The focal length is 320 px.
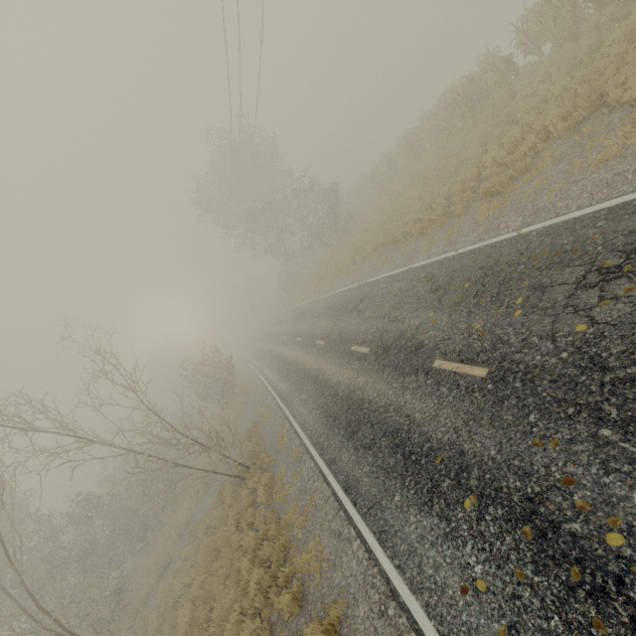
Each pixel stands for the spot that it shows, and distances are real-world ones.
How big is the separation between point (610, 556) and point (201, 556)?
14.7 meters

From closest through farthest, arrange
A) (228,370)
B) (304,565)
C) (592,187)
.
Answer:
(592,187) → (304,565) → (228,370)

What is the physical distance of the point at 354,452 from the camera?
7.88 meters

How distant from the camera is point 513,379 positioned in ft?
16.6

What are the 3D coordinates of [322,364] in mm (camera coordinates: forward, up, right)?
(13703, -1991, 193)

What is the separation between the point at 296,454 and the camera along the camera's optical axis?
442 inches

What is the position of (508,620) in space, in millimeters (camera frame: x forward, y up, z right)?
(3473, -3304, 2078)

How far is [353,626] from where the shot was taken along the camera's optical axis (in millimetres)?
5352

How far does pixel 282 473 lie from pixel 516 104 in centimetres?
1620

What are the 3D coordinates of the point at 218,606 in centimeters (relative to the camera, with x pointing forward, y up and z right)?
(914, -830, -287)

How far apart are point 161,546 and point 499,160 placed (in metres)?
27.0

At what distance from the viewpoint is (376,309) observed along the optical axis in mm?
12023

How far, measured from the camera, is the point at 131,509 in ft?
79.2

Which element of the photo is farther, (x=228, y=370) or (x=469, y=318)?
(x=228, y=370)

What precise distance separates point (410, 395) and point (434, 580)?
11.0 ft

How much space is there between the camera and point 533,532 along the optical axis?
3.71 metres

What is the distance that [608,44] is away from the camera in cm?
870

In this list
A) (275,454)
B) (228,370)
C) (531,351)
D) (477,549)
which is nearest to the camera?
(477,549)

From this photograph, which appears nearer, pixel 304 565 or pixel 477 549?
pixel 477 549

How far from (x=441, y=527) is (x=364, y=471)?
8.29 ft

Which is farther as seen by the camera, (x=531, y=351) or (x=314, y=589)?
(x=314, y=589)
